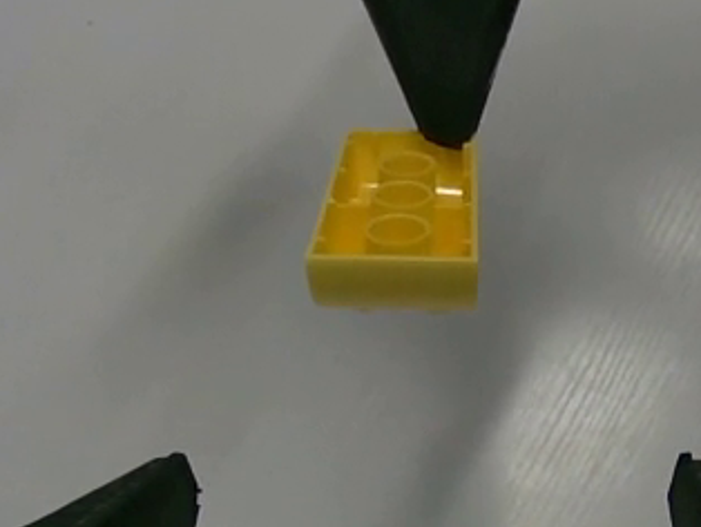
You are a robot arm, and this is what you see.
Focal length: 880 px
Now find how far pixel (476, 394) is from the yellow lego at (396, 222).
(A) 22.5 cm (B) 12.7 cm
(A)
Say the depth of pixel (469, 219).
(A) 73.1 cm (B) 35.8 cm (C) 17.5 cm
(C)
Quick check: how far is pixel (447, 298) from pixel (469, 219)?
2.1 cm
Report the depth value at the yellow lego at (396, 222).
(A) 8.5 cm (B) 12.3 cm (C) 5.9 cm (D) 17.7 cm
(D)
Note to self: check how much farther pixel (110, 278) is from the camera than pixel (523, 512).
(A) 8.7 cm (B) 15.4 cm
(A)
Camera distance of pixel (476, 394)?
(A) 74.2 cm (B) 38.7 cm (C) 20.2 cm
(B)
